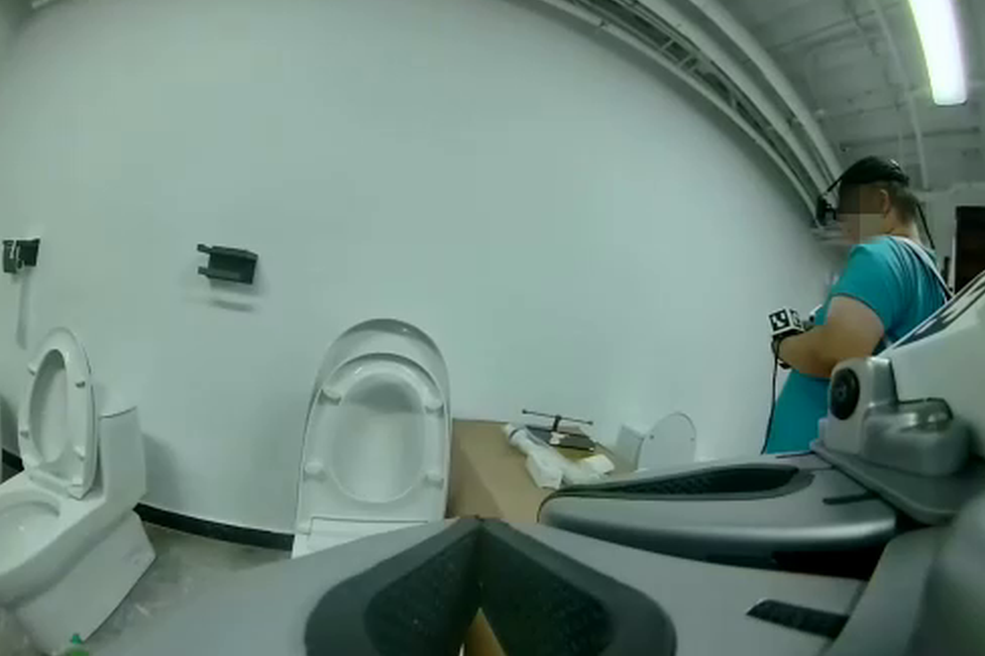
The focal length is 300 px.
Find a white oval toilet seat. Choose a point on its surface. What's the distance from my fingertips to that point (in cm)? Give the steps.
Where the fingertips would meet: at (497, 509), depth ≈ 11.0 cm
White oval toilet seat: at (374, 422), depth ≈ 77.7 cm
Ahead = object depth − fingertip depth = 77.7 − 11.0 = 66.7 cm
Right of the fingertips ≈ -27.8 cm
Down from the fingertips ≈ 9.0 cm
Straight-line distance = √(ahead² + right² + down²) = √(66.7² + (-27.8)² + 9.0²) = 72.8 cm
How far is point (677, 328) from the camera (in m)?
1.32
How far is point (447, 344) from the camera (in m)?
1.06
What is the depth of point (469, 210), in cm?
99.1
